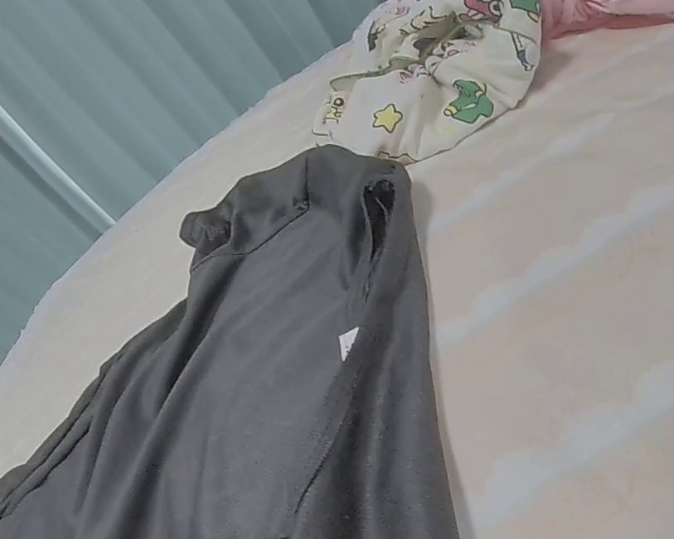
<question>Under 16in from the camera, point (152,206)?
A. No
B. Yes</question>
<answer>A.</answer>
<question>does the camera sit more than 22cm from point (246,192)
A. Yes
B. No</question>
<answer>A.</answer>
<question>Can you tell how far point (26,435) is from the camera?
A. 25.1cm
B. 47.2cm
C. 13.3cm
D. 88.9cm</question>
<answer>B.</answer>
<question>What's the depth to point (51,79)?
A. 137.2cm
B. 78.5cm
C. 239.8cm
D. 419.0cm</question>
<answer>A.</answer>
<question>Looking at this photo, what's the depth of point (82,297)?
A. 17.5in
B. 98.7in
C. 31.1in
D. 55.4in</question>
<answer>C.</answer>
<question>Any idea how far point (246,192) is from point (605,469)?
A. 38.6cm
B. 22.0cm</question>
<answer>A.</answer>
